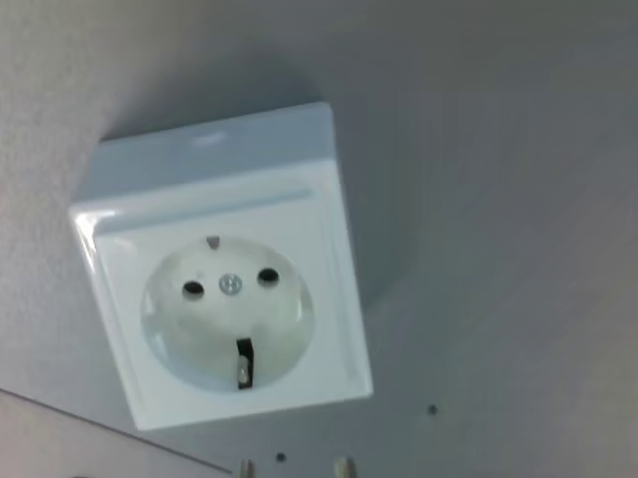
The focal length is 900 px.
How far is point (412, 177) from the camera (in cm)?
23.6
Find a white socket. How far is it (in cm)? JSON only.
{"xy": [212, 230], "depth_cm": 19.1}
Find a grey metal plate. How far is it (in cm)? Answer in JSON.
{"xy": [538, 147], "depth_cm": 23.3}
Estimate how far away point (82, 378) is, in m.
0.266
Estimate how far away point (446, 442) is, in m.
0.278
